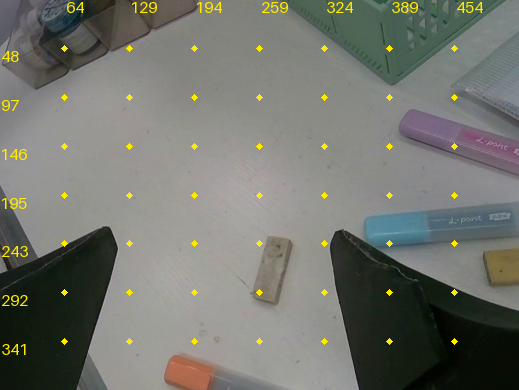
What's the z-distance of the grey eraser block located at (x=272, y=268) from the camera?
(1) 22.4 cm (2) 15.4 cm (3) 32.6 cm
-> 3
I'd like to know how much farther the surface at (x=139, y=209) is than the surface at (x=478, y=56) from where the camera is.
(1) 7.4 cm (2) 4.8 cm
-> 1
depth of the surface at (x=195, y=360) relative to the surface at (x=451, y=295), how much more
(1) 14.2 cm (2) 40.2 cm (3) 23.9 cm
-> 3
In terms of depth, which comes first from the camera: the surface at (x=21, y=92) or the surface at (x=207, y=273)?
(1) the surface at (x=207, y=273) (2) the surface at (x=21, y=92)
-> 1
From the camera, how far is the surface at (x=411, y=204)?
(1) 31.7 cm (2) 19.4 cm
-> 1
